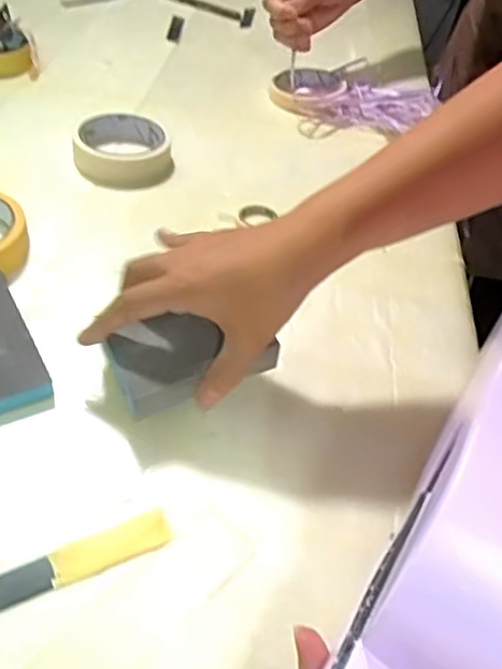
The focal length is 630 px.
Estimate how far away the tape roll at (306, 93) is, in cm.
73.5
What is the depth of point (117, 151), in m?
0.58
